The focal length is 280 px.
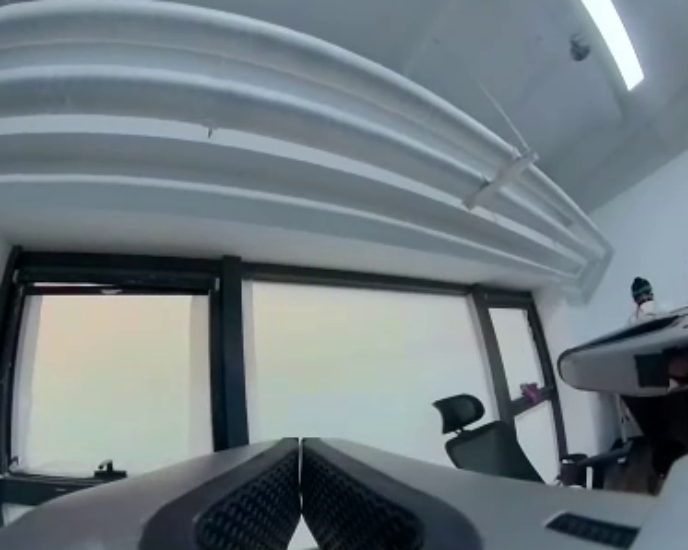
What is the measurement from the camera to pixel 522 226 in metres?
1.713

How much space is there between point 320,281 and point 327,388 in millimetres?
497

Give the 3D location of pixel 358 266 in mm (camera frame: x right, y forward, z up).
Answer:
(73, 1384, 41)

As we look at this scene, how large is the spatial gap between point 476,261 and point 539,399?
1.308 meters

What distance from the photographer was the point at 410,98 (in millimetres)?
815

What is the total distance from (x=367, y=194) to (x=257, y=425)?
106.7 centimetres

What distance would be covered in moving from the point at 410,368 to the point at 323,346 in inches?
19.91

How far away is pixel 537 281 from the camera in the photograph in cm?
216.1

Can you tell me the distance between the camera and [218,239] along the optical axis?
0.948 m

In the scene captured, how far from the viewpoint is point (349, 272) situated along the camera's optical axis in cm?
141.3

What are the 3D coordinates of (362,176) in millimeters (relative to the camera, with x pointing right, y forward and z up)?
(82, 1145, 409)

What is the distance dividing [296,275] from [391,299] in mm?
583

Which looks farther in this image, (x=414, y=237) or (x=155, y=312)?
(x=414, y=237)

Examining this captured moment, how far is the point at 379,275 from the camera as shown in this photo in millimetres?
1507

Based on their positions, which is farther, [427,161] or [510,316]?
[510,316]

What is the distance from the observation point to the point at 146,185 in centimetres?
77.5

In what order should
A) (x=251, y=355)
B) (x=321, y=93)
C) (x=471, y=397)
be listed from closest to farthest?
(x=321, y=93) → (x=251, y=355) → (x=471, y=397)

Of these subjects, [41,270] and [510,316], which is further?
[510,316]

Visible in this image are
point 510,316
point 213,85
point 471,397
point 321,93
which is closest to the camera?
point 213,85

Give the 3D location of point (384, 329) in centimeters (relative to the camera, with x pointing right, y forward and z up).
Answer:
(21.4, 143.4, -27.9)

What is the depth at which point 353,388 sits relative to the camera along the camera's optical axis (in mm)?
1189

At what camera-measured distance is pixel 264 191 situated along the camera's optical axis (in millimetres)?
1009

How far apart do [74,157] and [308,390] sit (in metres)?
1.263
